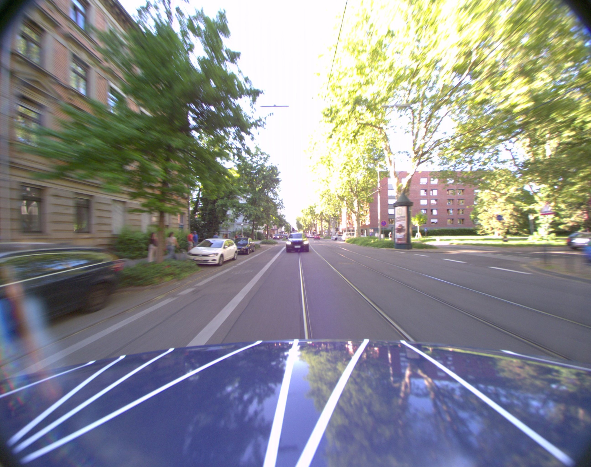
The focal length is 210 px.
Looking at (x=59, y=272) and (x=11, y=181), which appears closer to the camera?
(x=59, y=272)

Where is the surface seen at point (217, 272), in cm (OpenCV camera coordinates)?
(-388, 180, 1015)

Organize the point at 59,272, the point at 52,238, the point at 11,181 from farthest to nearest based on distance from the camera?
1. the point at 52,238
2. the point at 11,181
3. the point at 59,272

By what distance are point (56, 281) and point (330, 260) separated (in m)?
11.4

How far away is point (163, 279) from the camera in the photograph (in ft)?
23.7

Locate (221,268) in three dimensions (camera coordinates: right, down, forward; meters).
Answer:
(-4.09, 1.76, 11.30)

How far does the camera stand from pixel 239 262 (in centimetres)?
1370

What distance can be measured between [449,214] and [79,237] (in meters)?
79.2

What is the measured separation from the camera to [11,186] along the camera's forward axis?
7.83 m

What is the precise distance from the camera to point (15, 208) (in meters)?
7.95

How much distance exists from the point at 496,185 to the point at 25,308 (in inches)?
1945

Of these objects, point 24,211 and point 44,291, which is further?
point 24,211

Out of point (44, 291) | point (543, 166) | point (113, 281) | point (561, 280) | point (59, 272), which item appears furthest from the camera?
point (543, 166)

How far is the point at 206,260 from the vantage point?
34.4 feet

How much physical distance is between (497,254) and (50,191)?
2588cm

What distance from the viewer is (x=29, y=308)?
334cm

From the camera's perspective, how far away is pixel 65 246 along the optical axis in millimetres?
9645

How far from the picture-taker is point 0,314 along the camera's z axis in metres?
3.01

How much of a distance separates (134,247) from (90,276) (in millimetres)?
8935

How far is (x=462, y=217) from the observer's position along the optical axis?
63802 millimetres

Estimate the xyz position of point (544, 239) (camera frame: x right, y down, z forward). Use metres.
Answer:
(31.23, 0.42, 26.12)

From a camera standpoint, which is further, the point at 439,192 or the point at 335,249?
the point at 439,192

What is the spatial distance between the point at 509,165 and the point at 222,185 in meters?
41.5
